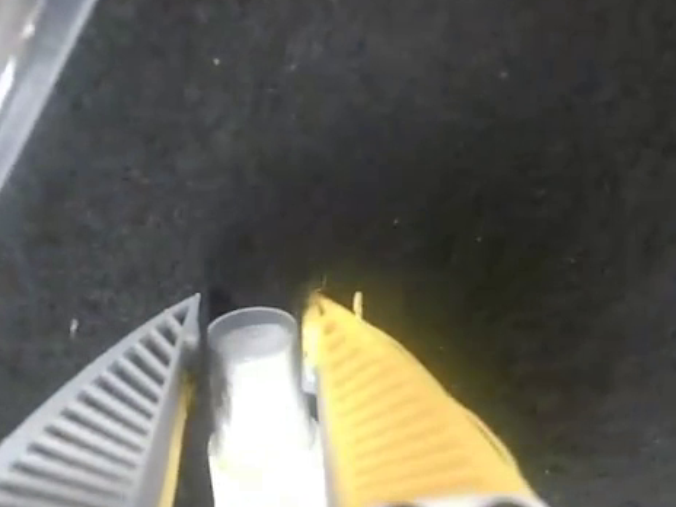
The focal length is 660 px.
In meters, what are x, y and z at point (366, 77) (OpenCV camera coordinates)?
(0.005, -0.030, 0.112)

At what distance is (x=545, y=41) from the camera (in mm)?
112

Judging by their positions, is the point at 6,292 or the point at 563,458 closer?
the point at 6,292

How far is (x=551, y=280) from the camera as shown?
132 millimetres

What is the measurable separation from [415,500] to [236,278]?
0.183 ft

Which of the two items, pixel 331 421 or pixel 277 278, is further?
pixel 277 278

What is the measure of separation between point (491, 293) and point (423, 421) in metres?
0.041

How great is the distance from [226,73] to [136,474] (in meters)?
0.064

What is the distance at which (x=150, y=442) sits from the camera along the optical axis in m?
0.096

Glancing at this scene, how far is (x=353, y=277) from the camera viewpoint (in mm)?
127

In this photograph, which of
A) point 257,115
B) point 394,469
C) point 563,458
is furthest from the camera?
point 563,458

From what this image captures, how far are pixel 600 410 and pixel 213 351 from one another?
0.276 ft

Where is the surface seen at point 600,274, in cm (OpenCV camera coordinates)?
(5.1, 0.4, 13.2)

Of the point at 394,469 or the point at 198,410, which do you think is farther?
the point at 198,410

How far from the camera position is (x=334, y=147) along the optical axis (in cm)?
11.6

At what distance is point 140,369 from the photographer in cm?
10.8

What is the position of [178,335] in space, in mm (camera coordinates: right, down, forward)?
(-28, 15, 117)

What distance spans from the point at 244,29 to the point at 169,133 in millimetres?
22

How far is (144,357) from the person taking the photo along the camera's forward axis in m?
0.110

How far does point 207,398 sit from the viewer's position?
0.126 meters

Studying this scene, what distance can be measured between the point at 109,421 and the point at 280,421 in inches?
1.36

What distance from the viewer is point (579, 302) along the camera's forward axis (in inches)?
5.30

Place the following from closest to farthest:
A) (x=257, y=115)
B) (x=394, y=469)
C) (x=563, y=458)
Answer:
(x=394, y=469) → (x=257, y=115) → (x=563, y=458)
